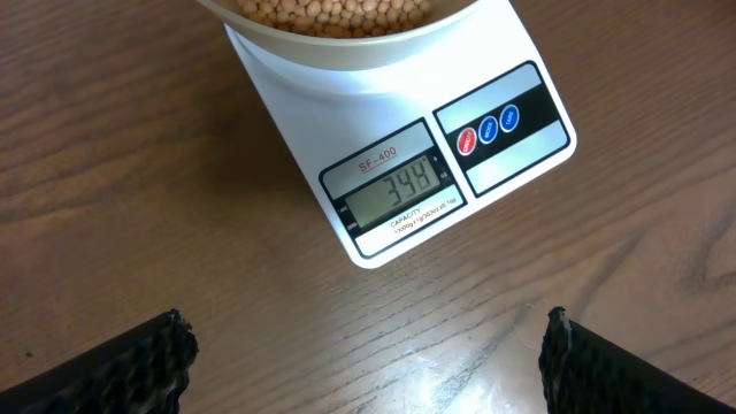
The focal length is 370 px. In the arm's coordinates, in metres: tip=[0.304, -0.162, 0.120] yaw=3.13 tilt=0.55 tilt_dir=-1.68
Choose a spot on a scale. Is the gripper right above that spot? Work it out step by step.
Scale: at (519, 127)
Going straight down, the gripper lands at: (355, 285)
Error right in the picture ≈ 0.094 m
Error up in the picture ≈ 0.092 m
Picture right, in the arm's axes = (cos(yaw), sin(yaw)) = (cos(3.13), sin(3.13)) = (-1.000, 0.012)
Picture up, in the arm's axes = (-sin(yaw), cos(yaw)) = (-0.012, -1.000)
Move = error right · picture right + error up · picture up = 0.094 · (-1.000, 0.012) + 0.092 · (-0.012, -1.000) = (-0.095, -0.091) m
Goal = tip + move = (0.304, -0.162) + (-0.095, -0.091) = (0.209, -0.253) m
Length of the move = √((-0.095)² + (-0.091)²) = 0.132 m
Lined up (within 0.02 m)? 0.132 ≥ 0.02, so no
